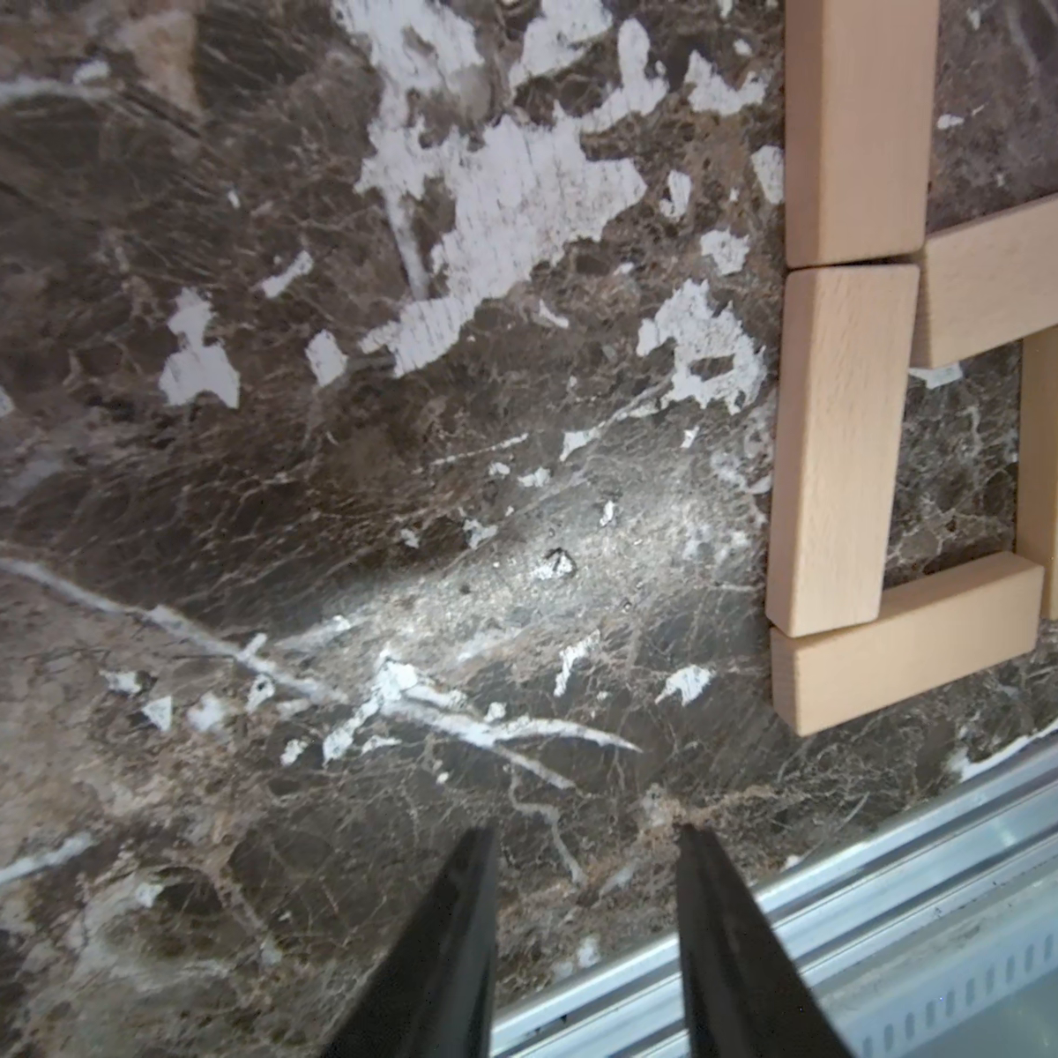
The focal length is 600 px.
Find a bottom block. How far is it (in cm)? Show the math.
Pixel: (957, 619)
Edge pixels: (891, 588), (926, 690)
Size in the image = √((926 - 891)² + (690 - 588)²) = 108 px
Real size ≈ 3.3 cm
Depth = focal length · real size / size in the image = 600 · 3.3 / 108 = 18.3 cm
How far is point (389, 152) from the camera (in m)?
0.12
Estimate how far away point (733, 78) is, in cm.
13.1
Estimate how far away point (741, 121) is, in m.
0.13
